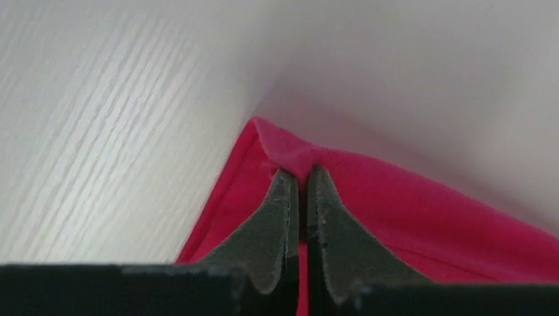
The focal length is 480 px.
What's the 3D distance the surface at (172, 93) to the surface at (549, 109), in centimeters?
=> 18.4 centimeters
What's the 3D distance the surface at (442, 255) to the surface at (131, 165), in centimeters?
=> 14.9 centimeters
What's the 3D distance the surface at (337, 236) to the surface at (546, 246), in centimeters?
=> 19.4 centimeters
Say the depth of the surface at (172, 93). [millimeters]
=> 206 millimeters
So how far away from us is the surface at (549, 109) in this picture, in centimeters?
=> 23.0 centimeters
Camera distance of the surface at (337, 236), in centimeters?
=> 9.2 centimeters
